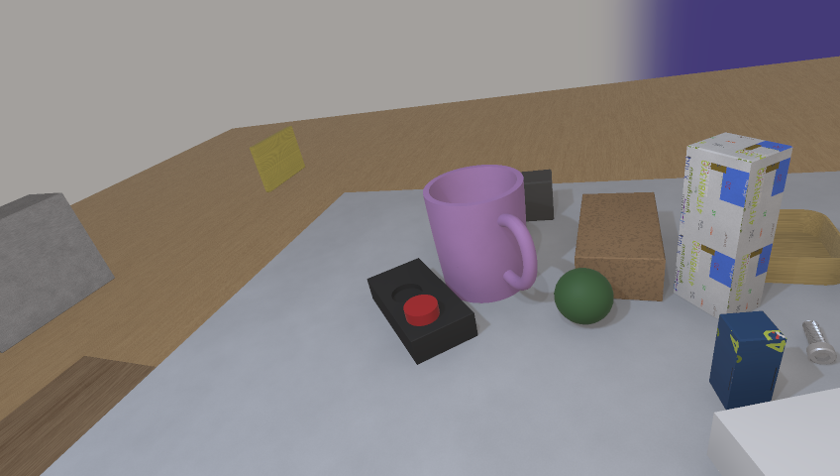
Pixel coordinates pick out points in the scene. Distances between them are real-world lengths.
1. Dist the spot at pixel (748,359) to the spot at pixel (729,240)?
3.1 inches
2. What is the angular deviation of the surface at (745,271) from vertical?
0°
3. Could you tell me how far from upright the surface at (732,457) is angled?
0°
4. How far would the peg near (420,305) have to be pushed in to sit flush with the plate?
0.4 inches
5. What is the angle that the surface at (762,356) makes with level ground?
90°
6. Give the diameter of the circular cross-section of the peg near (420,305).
1.0 inches
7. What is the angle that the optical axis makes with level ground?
28°
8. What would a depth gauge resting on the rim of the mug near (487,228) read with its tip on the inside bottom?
3.2 inches
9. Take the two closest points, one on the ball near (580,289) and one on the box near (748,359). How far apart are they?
2.6 inches
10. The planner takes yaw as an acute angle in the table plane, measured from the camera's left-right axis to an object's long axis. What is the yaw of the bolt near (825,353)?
65°
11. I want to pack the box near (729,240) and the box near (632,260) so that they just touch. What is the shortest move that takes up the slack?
0.3 inches
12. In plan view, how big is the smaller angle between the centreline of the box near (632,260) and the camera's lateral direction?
70°
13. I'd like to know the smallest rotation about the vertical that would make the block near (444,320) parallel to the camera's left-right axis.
65°
